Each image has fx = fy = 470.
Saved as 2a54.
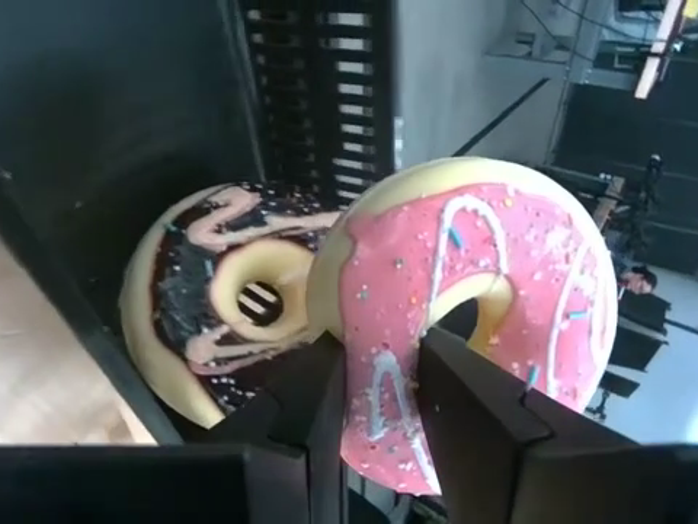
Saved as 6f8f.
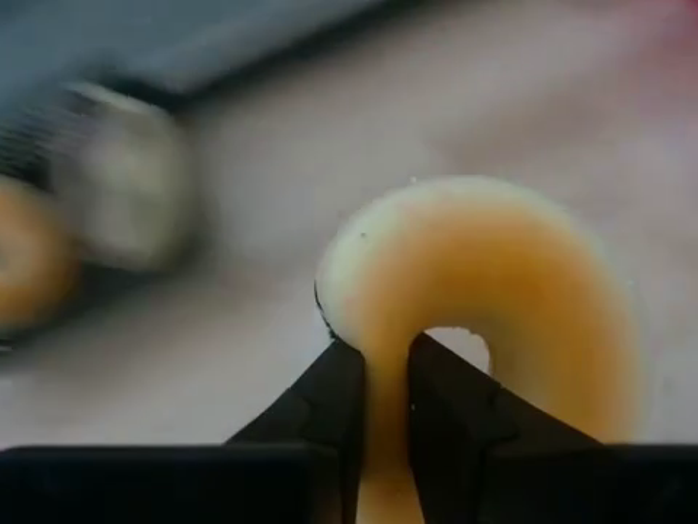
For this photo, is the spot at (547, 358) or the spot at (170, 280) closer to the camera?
The spot at (547, 358)
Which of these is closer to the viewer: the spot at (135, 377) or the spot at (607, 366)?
The spot at (607, 366)
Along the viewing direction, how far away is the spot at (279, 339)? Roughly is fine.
0.2 metres
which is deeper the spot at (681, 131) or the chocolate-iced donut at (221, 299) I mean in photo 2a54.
The spot at (681, 131)
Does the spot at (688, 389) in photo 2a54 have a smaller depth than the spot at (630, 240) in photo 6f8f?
No
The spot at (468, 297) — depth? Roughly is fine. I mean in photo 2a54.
0.1 metres
